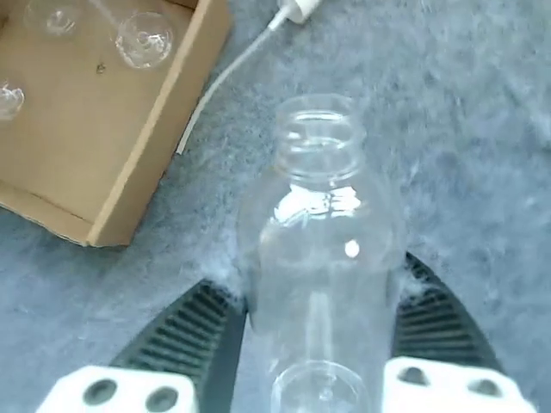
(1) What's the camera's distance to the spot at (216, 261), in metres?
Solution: Around 0.227 metres.
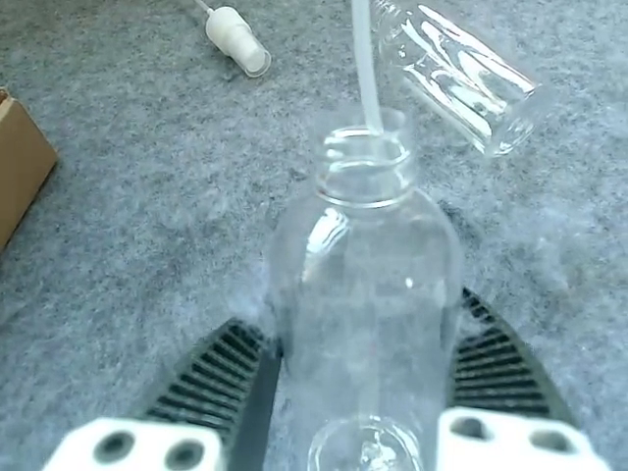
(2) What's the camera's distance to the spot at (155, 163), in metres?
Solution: Around 0.228 metres.
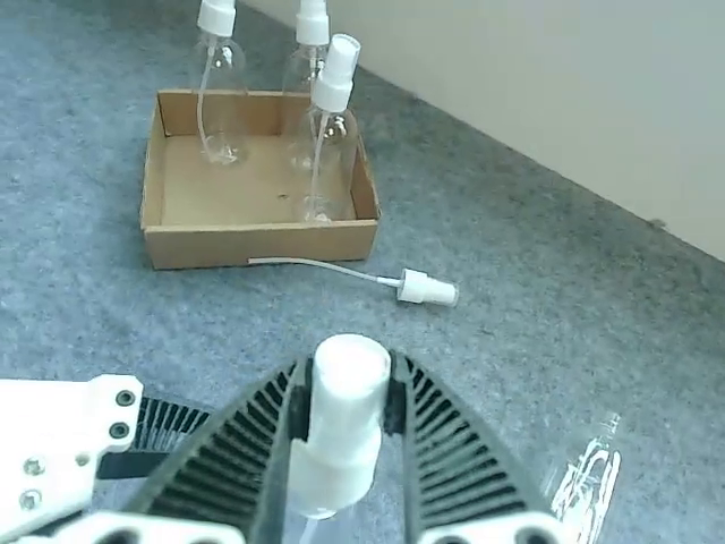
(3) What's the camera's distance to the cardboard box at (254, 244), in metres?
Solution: Around 0.340 metres.
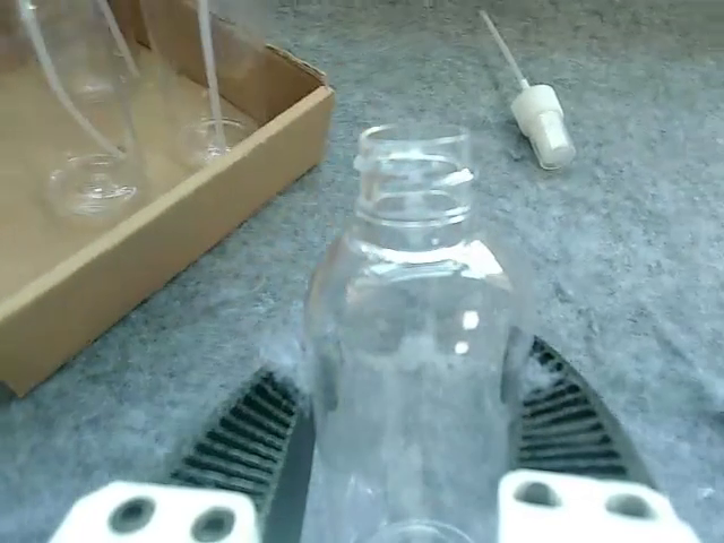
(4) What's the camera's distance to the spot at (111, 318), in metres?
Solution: Around 0.174 metres.
